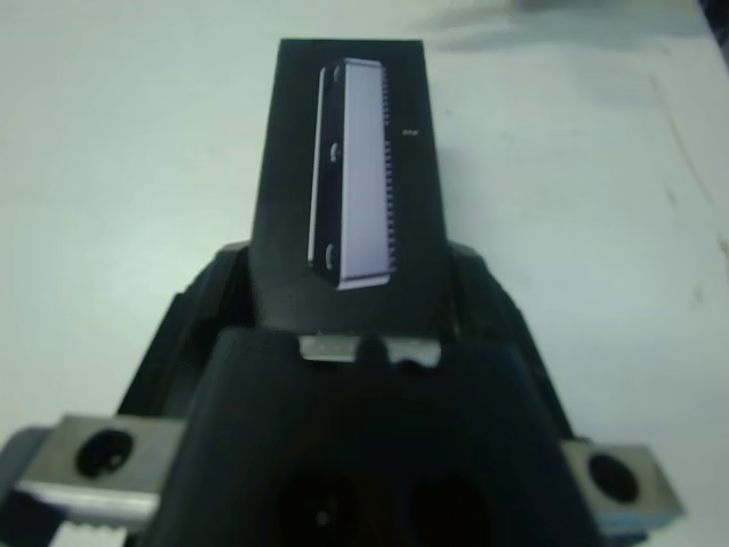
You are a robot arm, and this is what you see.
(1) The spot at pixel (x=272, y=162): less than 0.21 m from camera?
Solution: Yes.
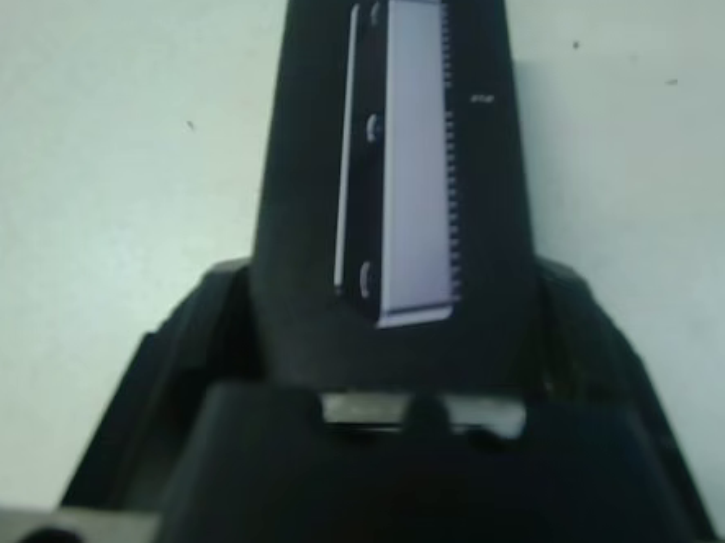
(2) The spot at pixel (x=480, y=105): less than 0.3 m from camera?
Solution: Yes.
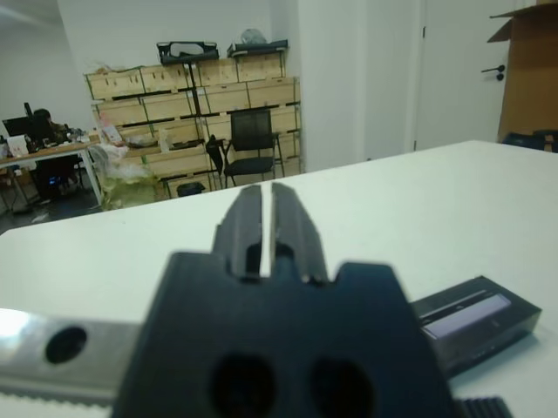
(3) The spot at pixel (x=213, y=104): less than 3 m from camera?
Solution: Yes.
